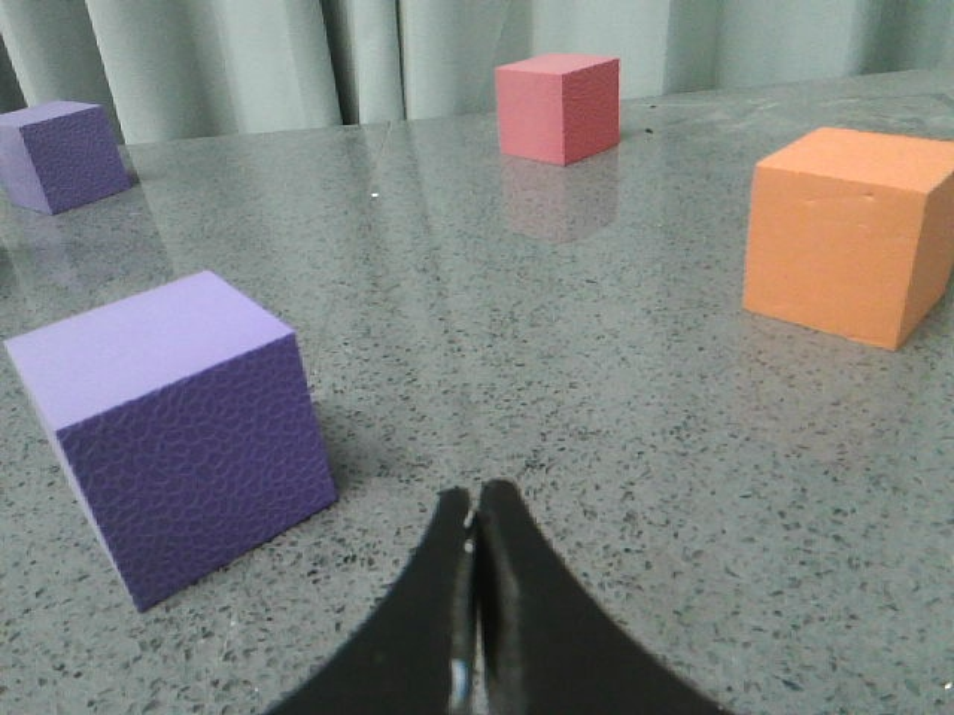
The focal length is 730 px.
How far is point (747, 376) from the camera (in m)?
0.267
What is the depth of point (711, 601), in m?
0.184
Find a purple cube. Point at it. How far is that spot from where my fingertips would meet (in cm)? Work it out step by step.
Where the fingertips would meet: at (491, 541), depth: about 11.7 cm
Purple cube: at (167, 391), depth: about 18.0 cm
Ahead = object depth - fingertip depth = 18.0 - 11.7 = 6.3 cm
Right of the fingertips: about -7.7 cm
Down from the fingertips: about -2.0 cm
Straight-line distance = sqrt(ahead^2 + right^2 + down^2) = sqrt(6.3^2 + (-7.7)^2 + (-2.0)^2) = 10.1 cm
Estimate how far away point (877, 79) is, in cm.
63.1
